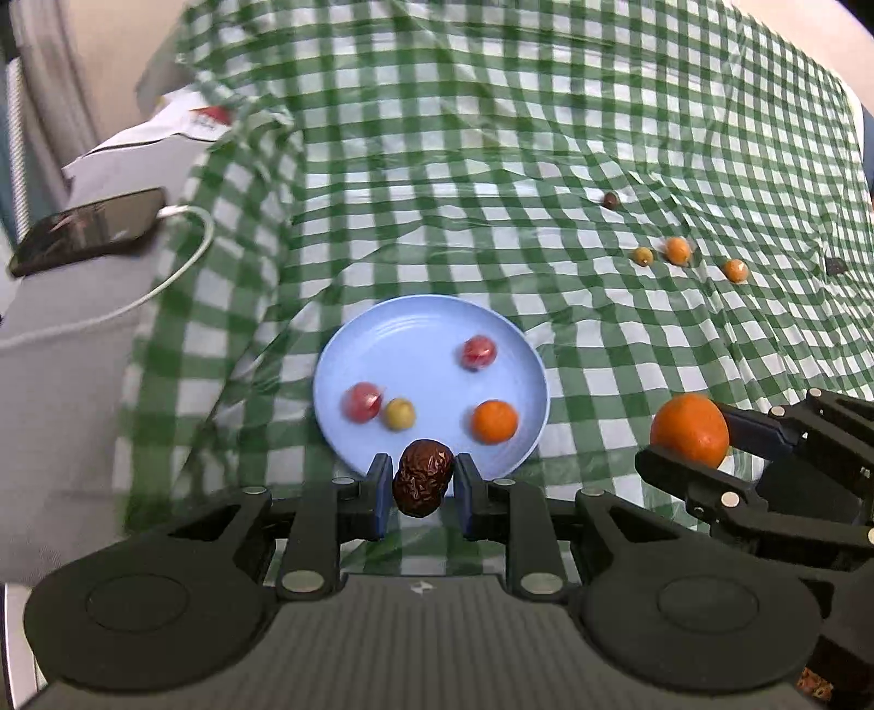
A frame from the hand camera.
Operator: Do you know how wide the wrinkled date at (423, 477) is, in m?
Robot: roughly 0.018 m
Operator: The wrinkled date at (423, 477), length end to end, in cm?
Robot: It's about 2.8 cm long.
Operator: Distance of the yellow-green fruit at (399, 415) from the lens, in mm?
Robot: 322 mm or so.
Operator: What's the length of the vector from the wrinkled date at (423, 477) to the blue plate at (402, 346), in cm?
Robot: About 25.3 cm, straight-line.
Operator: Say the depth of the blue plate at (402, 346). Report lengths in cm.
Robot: Roughly 38.0 cm from the viewpoint.
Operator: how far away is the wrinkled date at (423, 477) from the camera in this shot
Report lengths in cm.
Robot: Roughly 13.4 cm.
